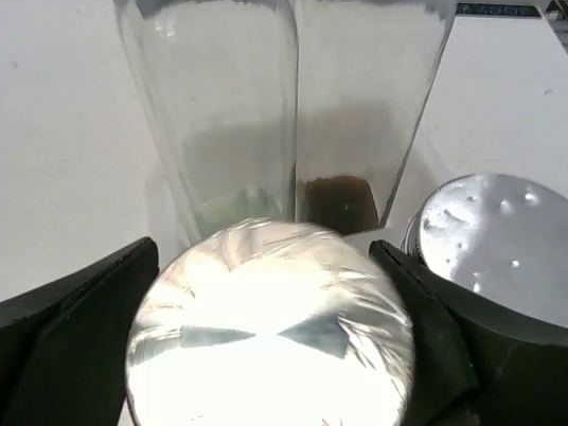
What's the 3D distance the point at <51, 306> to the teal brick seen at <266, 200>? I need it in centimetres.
not in frame

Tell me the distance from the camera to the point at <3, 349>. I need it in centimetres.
6.8 cm

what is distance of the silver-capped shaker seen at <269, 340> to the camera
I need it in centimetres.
8.5 cm

